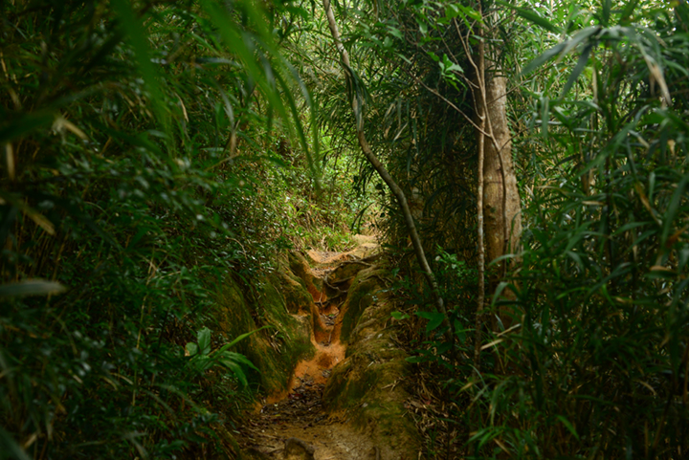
Would a 0.2 feet slot accommodate the green bamboo leaf located at (577,69) widthwise? (Y/N)
Answer:
Y
how far away is the green bamboo leaf located at (577,69) from the tree trunk located at (500,178)
Answer:
4.5 feet
Give your best guess for how wide the tree trunk located at (500,178) is.
Answer:
0.6 feet
Between the pale tree trunk located at (493,181) and the green bamboo leaf located at (577,69), what's closest to the camera?
Answer:
The green bamboo leaf
